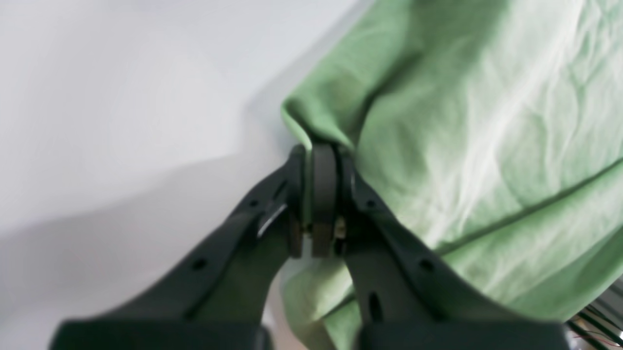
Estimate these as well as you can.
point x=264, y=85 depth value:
4 inches
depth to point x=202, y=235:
5 inches
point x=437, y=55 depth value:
4 inches
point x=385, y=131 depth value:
4 inches
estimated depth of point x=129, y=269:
5 inches
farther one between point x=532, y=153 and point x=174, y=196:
Point x=532, y=153
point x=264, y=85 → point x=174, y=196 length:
2 inches
